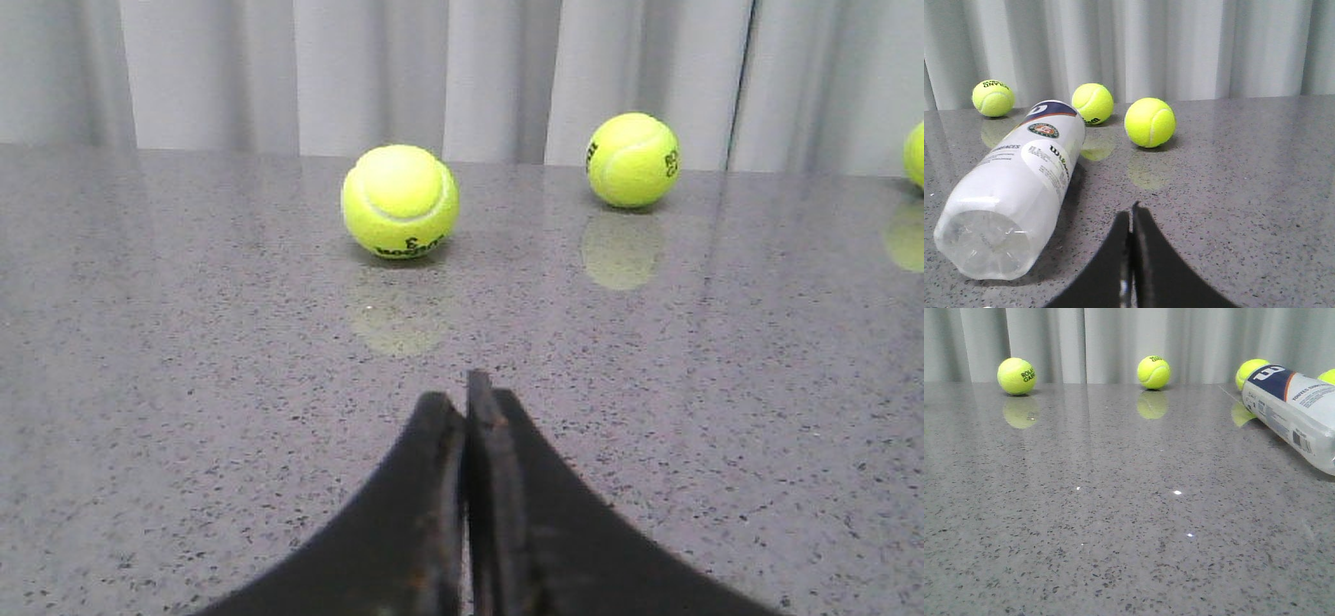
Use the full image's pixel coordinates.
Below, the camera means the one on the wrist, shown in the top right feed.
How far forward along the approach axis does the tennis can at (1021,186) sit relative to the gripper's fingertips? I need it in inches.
3 in
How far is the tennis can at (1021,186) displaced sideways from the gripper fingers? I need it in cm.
Left 7 cm
